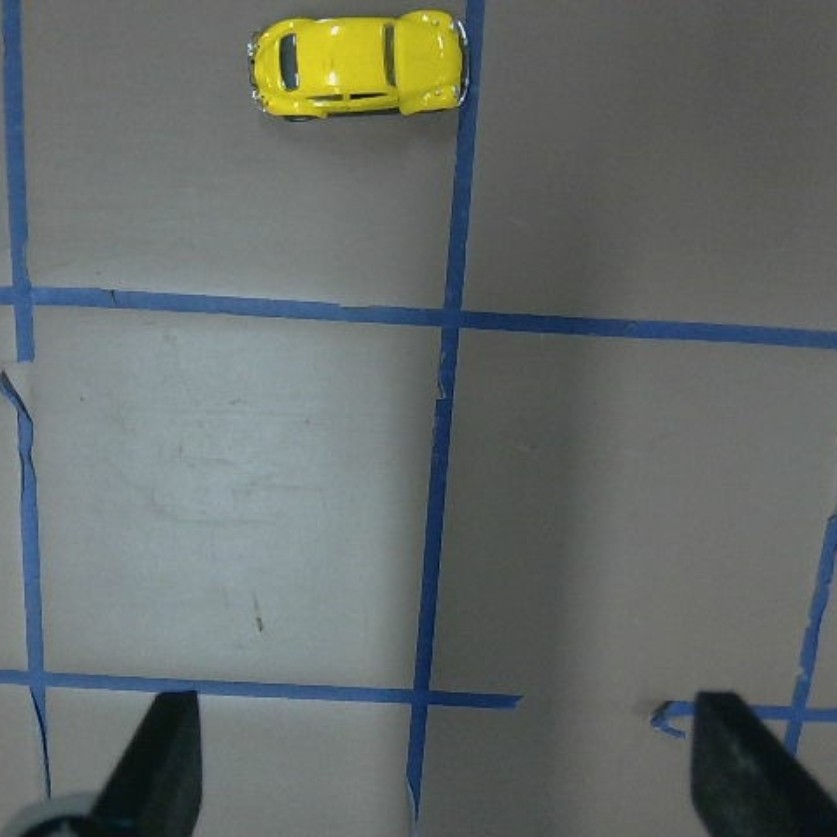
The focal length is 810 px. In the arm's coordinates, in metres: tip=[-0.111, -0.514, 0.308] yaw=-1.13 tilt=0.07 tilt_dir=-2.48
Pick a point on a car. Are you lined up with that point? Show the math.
Car: at (335, 65)
Going straight down, the gripper lands at: (394, 424)
Gap right in the image ≈ -0.027 m
Gap up in the image ≈ 0.189 m
Image right, in the arm's axes = (cos(yaw), sin(yaw)) = (cos(-1.13), sin(-1.13)) = (0.427, -0.904)
Image up, in the arm's axes = (-sin(yaw), cos(yaw)) = (0.904, 0.427)
Move = gap right × image right + gap up × image up = -0.027 × (0.427, -0.904) + 0.189 × (0.904, 0.427) = (0.159, 0.105) m
Goal = tip + move = (-0.111, -0.514) + (0.159, 0.105) = (0.048, -0.409) m
Distance to move = √(0.159² + 0.105²) = 0.191 m
Lined up (within 0.02 m)? 0.191 ≥ 0.02, so no
